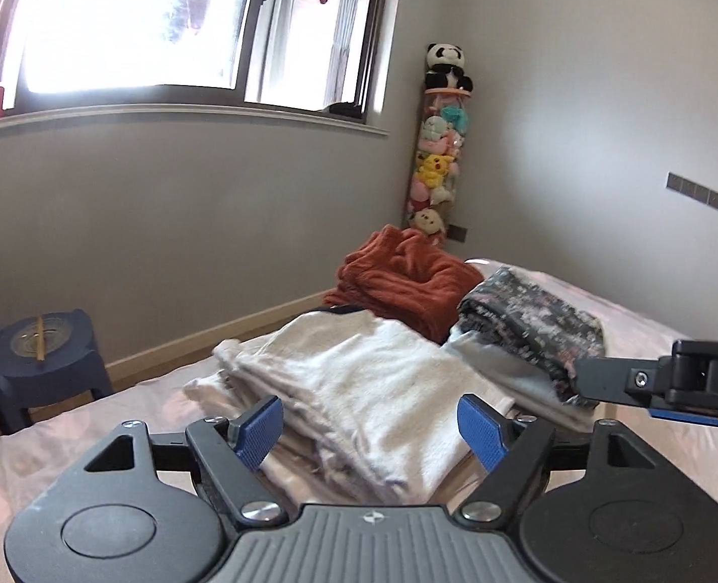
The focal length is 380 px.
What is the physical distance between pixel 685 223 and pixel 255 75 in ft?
6.657

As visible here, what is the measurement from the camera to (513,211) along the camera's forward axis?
6.085ft

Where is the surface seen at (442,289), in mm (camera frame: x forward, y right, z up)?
(575, 128, 3)

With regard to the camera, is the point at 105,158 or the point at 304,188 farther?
the point at 304,188

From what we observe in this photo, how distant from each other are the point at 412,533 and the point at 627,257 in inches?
77.52

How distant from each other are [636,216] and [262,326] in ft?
6.009

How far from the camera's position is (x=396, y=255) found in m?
0.644

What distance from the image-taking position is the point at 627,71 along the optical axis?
1.261m

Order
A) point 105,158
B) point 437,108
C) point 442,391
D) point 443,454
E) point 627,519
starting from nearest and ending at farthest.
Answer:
1. point 627,519
2. point 443,454
3. point 442,391
4. point 105,158
5. point 437,108

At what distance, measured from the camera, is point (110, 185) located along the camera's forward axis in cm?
91.7

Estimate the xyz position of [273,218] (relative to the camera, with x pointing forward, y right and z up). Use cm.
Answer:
(141.6, -33.1, 28.4)

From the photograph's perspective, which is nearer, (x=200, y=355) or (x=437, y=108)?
(x=200, y=355)

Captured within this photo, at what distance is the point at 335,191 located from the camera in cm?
161.4

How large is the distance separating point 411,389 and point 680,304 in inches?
71.29

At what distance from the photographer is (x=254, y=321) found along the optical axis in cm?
150.9

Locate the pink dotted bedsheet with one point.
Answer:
[118,419]

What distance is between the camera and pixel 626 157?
1.410 m

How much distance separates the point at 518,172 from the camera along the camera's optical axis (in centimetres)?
177.8
